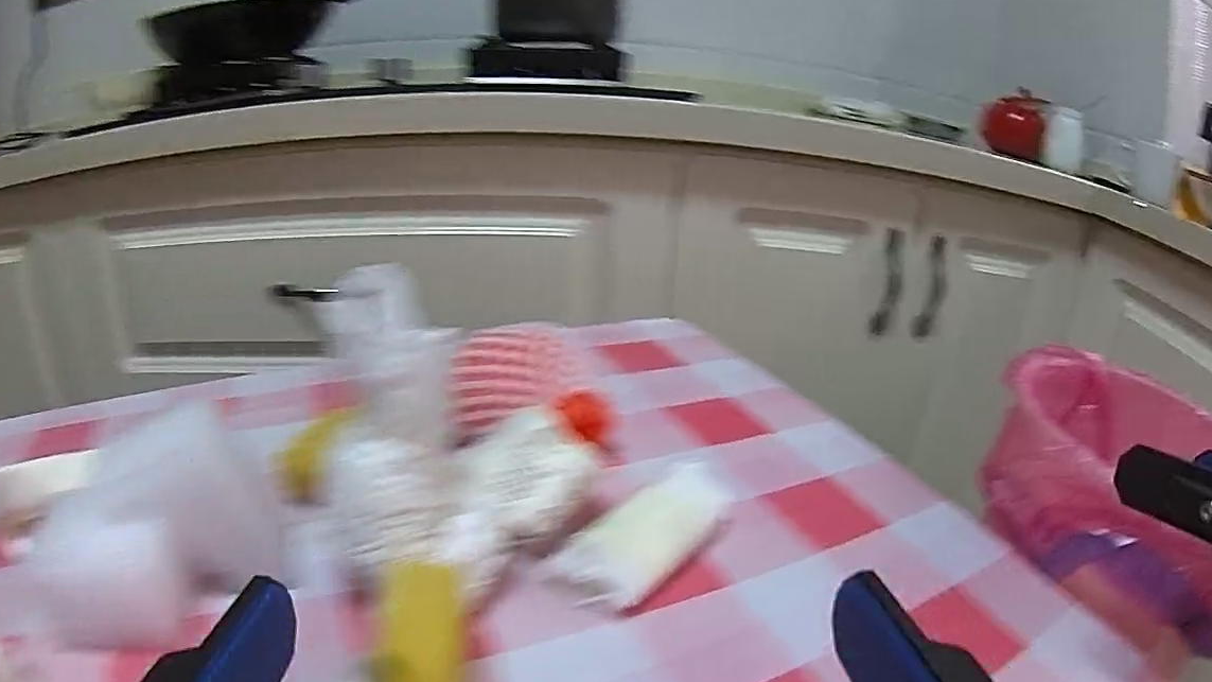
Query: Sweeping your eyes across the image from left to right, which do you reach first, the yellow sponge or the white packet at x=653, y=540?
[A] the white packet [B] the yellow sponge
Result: B
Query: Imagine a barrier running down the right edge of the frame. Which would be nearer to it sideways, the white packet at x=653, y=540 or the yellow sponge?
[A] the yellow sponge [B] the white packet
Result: B
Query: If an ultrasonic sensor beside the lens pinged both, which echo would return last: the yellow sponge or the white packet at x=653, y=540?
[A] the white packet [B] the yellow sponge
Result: A
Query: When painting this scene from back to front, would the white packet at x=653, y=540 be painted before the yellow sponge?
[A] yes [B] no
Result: A
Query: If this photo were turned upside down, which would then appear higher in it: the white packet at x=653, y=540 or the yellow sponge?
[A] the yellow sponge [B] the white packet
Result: A
